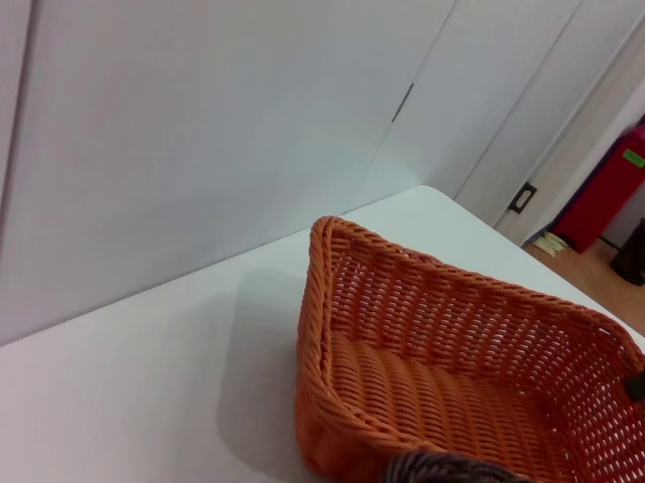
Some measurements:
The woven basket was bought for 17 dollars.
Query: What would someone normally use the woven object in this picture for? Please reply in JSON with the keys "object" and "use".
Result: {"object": "woven basket", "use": "holding, storing or carrying small items"}
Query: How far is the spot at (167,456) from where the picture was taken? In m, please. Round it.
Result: Approx. 0.41m.
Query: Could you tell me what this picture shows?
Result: An empty orange-brown woven basket sits on a white surface beside pale grey panels, with a red object and some brown floor visible at the right edge.
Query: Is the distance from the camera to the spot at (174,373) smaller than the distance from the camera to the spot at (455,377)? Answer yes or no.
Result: Yes.
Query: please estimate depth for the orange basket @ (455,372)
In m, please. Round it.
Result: Approx. 0.57m.
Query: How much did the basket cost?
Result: 17 dollars
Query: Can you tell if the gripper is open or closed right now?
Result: Not clear from this view
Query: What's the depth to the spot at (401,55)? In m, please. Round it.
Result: Approx. 0.60m.
